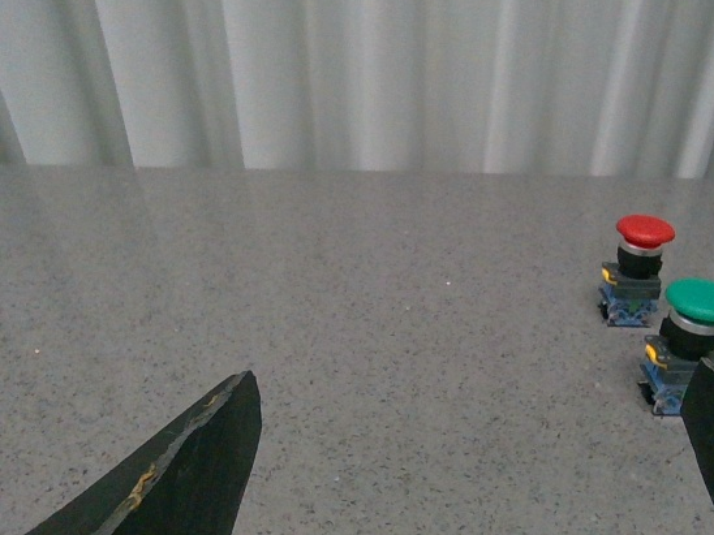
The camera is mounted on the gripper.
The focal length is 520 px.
Could you estimate how far the red button at (644, 231) is from the camera in mm? A rough figure will do.

350 millimeters

Quick check: width of the red button at (644, 231) in mm? A rough figure will do.

36 millimeters

Could you estimate how far the green button at (701, 300) is from the camera in mm? A rough figure will do.

278 millimeters

